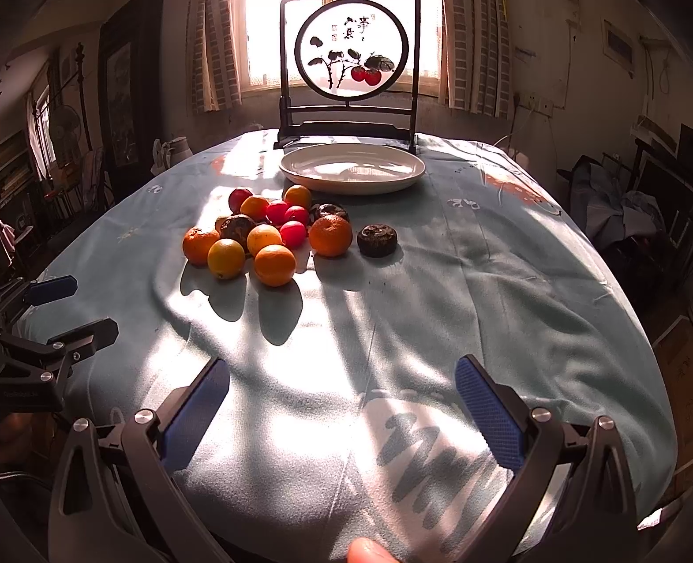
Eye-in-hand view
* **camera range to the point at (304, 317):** 8.5 in.
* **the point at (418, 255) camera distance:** 10.9 in.
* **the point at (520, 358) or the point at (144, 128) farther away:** The point at (144, 128).
